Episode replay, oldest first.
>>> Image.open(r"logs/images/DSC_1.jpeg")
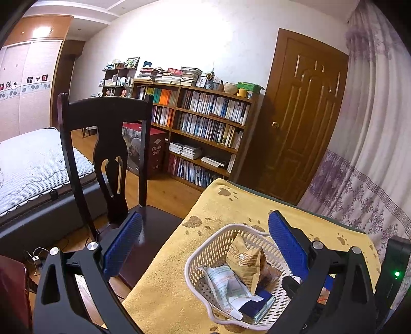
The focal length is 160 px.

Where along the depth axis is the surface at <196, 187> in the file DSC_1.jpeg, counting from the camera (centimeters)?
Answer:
186
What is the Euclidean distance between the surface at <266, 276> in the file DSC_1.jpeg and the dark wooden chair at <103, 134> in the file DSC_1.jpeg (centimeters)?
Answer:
61
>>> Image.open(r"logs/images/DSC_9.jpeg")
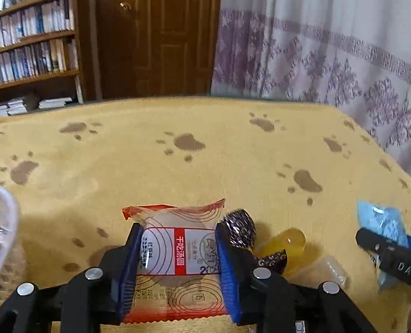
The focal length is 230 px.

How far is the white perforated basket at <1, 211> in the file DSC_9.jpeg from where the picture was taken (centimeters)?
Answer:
12
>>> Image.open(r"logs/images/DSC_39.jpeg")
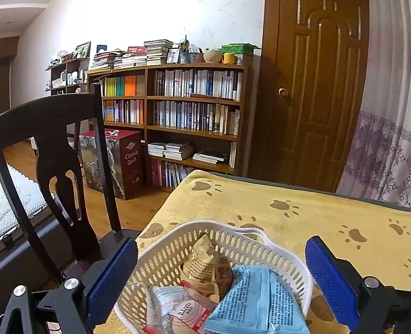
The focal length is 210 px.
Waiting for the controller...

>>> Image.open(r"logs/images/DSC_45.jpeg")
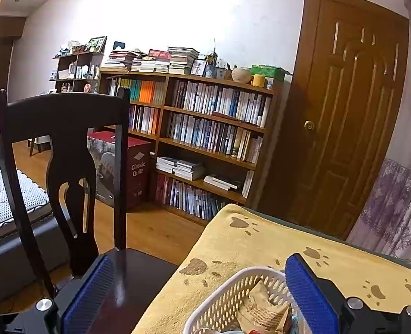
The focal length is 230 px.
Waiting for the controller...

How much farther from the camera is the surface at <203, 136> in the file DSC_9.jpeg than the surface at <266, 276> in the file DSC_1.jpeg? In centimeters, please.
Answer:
12
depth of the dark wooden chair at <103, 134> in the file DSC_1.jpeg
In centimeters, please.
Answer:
47
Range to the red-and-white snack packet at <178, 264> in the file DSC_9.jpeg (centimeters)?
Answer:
10
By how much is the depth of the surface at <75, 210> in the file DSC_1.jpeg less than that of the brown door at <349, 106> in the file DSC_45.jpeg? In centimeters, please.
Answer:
58
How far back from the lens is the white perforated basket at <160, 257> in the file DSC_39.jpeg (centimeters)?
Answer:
22
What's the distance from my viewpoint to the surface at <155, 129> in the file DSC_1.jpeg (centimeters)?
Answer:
178
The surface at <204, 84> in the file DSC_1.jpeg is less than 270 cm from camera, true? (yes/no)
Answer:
yes
